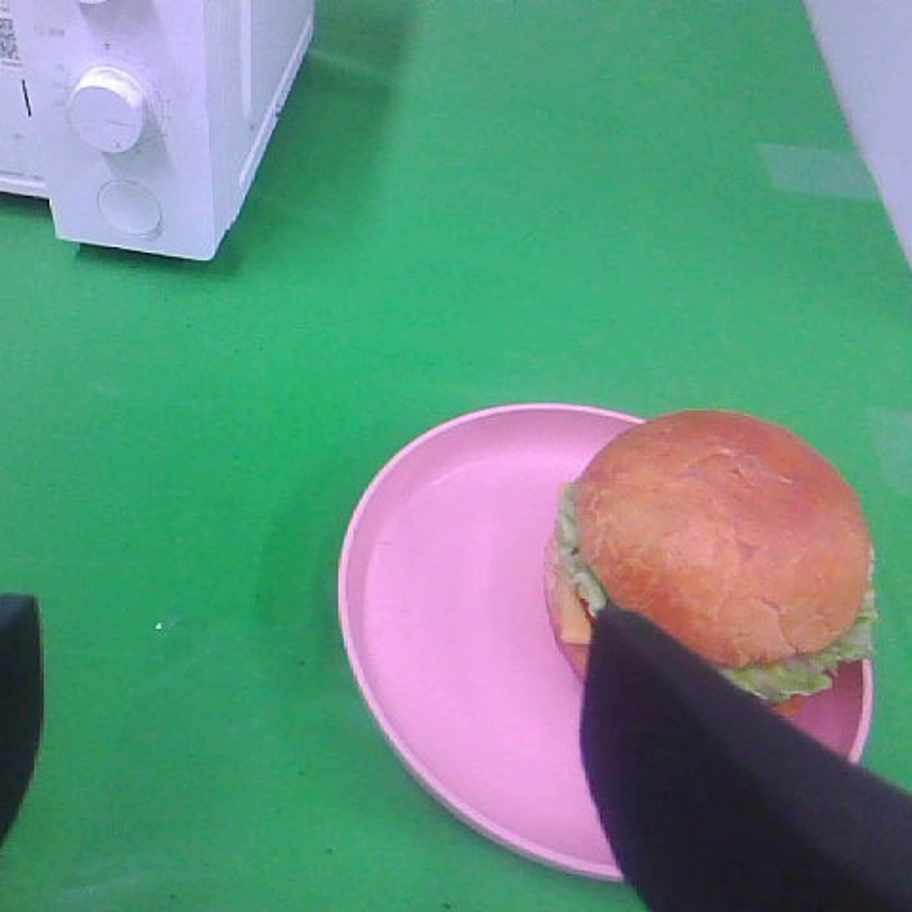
hand lateral shift for the burger (mm; positive means right) = +123
gripper lateral delta to the pink plate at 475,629 (mm; positive means right) = +66
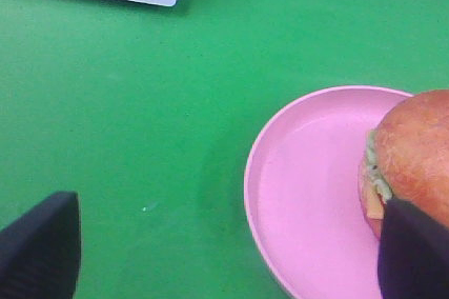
hand lateral shift for the pink plate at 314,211 (mm; count right as positive) = +62
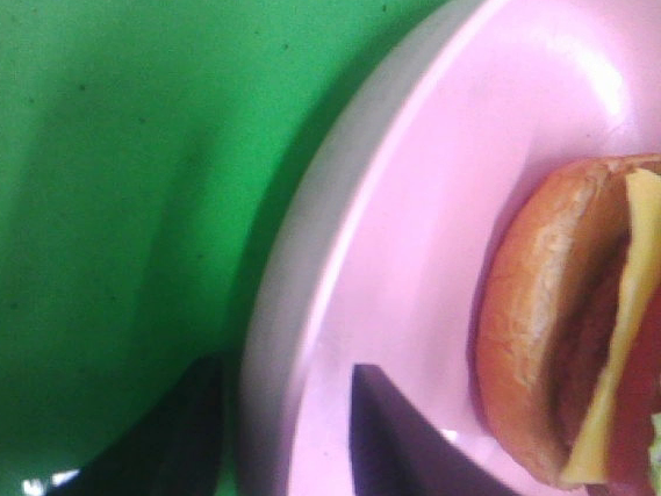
hand lateral shift for the pink plate at 406,229 (mm; count right as positive) = +28
